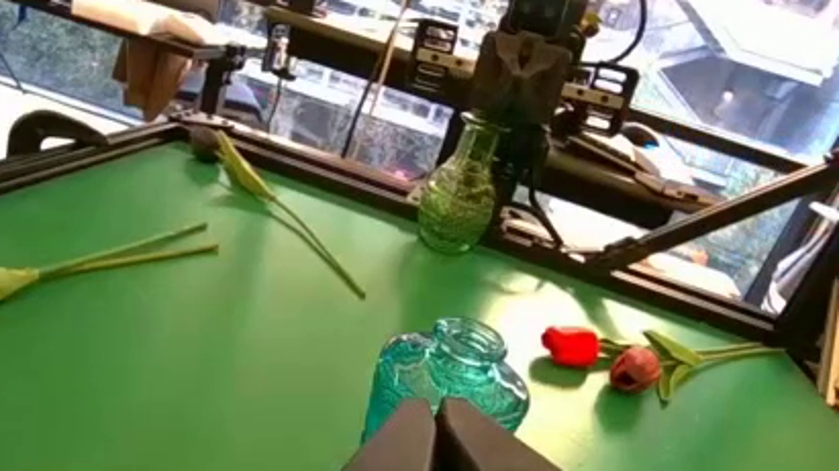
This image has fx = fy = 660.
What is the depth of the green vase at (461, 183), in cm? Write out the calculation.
Physical size: about 6.8 cm
Endpoints: (429, 176), (494, 192)
Apparent size = sqrt((494 - 429)^2 + (192 - 176)^2) = 67 px
Depth = focal length * physical size / apparent size = 660 * 6.8 / 67 = 67.0 cm
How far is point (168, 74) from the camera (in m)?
2.363
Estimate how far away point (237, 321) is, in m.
0.437
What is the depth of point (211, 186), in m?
0.652
